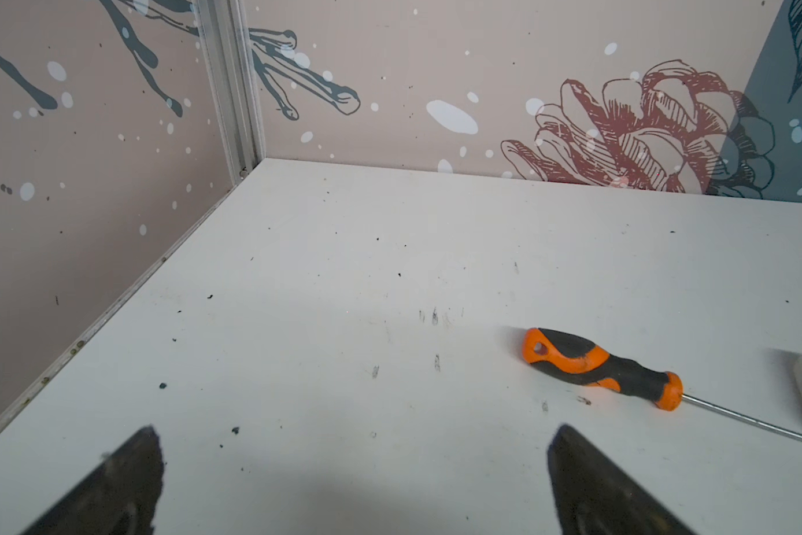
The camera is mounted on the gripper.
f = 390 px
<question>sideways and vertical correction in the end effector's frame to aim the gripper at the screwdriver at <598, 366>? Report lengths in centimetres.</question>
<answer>Right 14.2cm and down 8.0cm</answer>
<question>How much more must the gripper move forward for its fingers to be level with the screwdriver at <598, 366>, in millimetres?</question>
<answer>99mm</answer>
